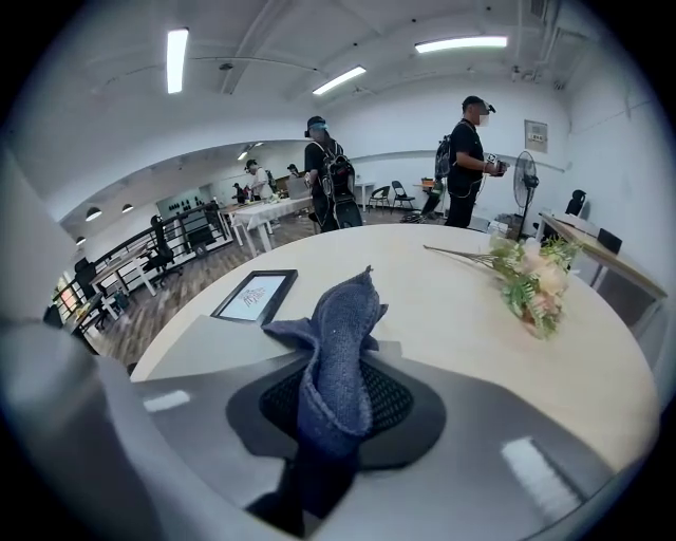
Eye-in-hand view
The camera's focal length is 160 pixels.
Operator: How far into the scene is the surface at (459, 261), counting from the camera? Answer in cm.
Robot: About 30.4cm.
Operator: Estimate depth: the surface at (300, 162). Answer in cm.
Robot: About 539.9cm.
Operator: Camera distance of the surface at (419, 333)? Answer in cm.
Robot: About 18.1cm.
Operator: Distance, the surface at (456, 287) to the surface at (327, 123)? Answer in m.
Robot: About 5.811m.
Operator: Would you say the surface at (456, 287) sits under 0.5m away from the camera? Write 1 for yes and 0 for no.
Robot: 1
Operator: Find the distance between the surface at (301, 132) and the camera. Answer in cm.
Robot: About 355.1cm.
